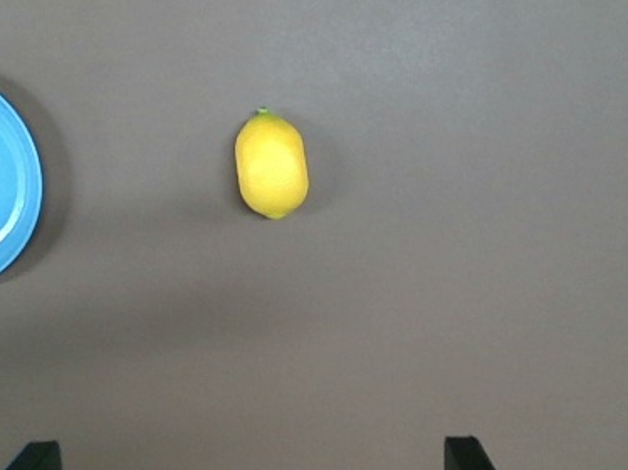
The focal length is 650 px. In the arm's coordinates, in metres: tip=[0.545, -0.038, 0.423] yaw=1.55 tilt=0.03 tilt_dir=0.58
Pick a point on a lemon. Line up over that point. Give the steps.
Lemon: at (269, 148)
Going straight down, the gripper lands at: (273, 219)
Gap right in the picture ≈ -0.002 m
Gap up in the picture ≈ 0.060 m
Picture right, in the arm's axes = (cos(yaw), sin(yaw)) = (cos(1.55), sin(1.55)) = (0.021, 1.000)
Picture up, in the arm's axes = (-sin(yaw), cos(yaw)) = (-1.000, 0.021)
Move = gap right · picture right + gap up · picture up = -0.002 · (0.021, 1.000) + 0.060 · (-1.000, 0.021) = (-0.060, -0.001) m
Target = tip + move = (0.545, -0.038) + (-0.060, -0.001) = (0.485, -0.039) m
Distance to move = √((-0.060)² + (-0.001)²) = 0.060 m
Lined up already (within 0.02 m)? 0.060 ≥ 0.02, so no
